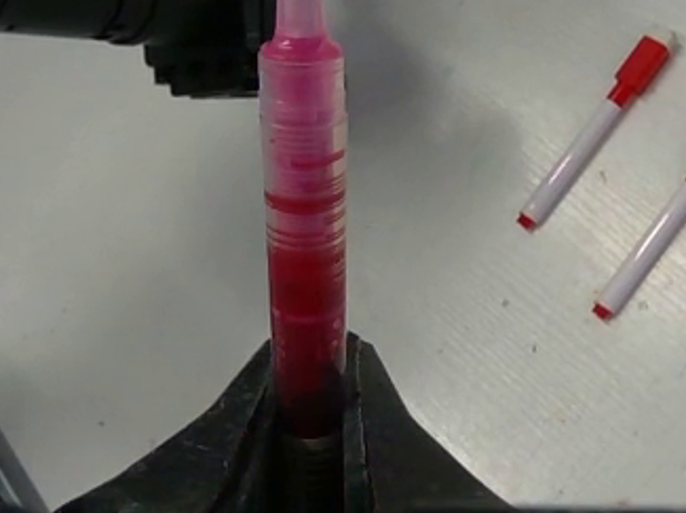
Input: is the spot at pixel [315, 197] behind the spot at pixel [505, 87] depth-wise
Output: No.
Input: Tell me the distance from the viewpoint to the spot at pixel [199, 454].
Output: Approximately 0.09 m.
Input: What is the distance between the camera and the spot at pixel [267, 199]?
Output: Approximately 0.10 m.
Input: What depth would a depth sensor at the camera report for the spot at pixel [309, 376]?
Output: Approximately 0.11 m.
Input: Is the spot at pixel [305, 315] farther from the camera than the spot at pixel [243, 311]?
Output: No.
